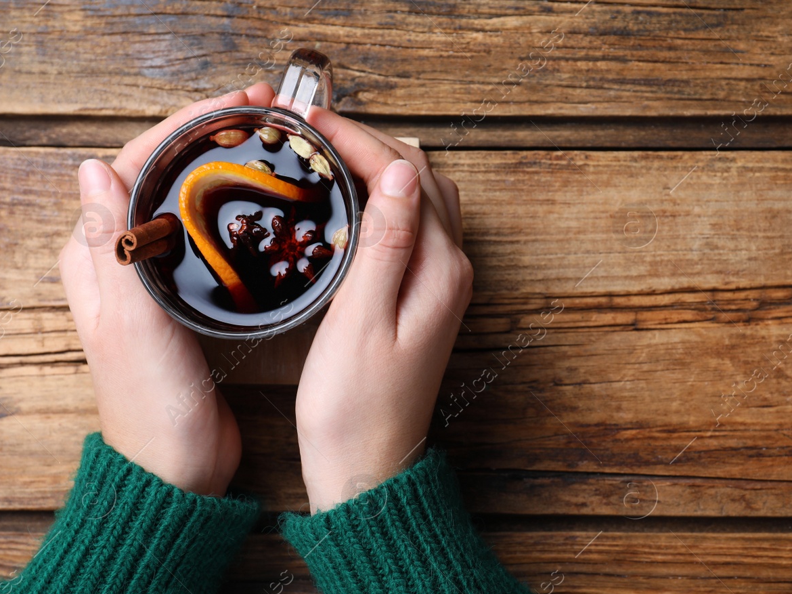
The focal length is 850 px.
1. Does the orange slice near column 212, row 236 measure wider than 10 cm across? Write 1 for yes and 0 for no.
0
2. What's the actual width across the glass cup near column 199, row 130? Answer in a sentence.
It's about 8.5 cm across.
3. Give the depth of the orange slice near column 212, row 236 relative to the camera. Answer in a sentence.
I'd estimate 33.3 cm.
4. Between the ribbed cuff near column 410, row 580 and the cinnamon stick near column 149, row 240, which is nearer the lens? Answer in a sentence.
It's the cinnamon stick.
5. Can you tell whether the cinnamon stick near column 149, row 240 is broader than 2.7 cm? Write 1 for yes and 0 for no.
0
